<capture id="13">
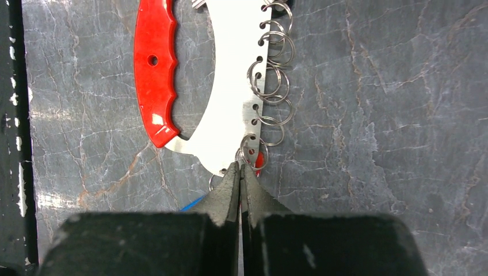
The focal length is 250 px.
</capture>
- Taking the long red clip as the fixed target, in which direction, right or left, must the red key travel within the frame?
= left
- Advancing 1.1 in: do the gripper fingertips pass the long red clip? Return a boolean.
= false
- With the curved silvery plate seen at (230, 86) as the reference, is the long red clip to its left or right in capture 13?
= left
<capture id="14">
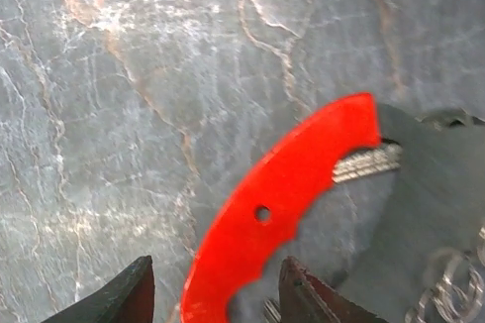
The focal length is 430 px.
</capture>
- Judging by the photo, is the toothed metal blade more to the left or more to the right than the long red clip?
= right
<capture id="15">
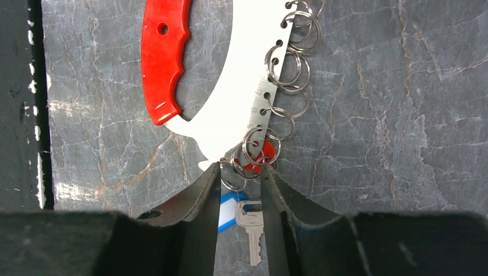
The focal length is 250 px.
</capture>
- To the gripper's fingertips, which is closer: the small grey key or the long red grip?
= small grey key
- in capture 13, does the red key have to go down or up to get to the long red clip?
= up
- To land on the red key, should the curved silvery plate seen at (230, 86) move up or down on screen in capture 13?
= down
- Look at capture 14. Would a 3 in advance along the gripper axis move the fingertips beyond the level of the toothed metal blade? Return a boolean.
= true
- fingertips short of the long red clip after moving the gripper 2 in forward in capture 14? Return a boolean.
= false
